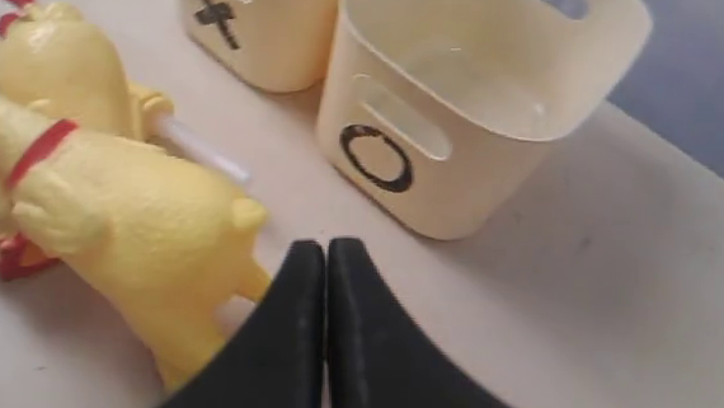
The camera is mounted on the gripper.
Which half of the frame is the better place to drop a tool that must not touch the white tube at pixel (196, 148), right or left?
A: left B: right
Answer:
B
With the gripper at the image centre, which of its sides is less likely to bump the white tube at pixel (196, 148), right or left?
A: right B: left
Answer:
A
